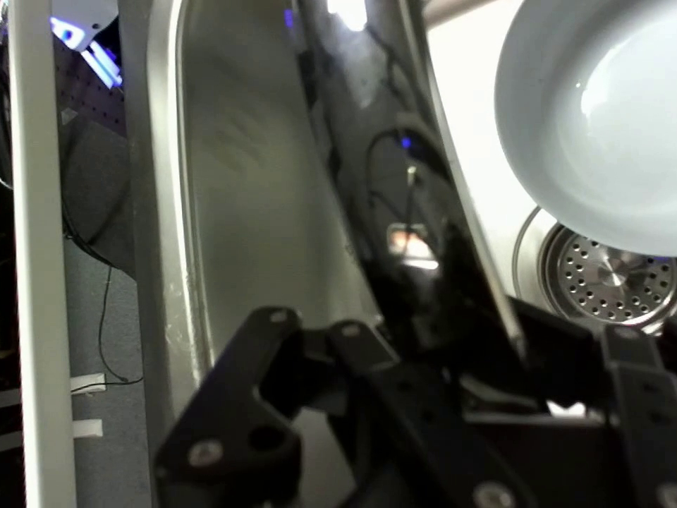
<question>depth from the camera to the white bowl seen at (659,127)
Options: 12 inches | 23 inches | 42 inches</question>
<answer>12 inches</answer>
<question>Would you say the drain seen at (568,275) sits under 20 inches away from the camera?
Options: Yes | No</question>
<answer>Yes</answer>
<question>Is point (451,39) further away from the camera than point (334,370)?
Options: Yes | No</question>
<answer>Yes</answer>
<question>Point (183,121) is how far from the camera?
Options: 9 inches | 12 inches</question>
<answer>12 inches</answer>
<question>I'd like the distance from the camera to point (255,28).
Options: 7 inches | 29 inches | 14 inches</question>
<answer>14 inches</answer>
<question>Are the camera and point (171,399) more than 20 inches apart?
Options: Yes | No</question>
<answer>No</answer>
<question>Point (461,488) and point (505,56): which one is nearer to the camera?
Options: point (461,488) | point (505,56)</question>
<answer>point (461,488)</answer>
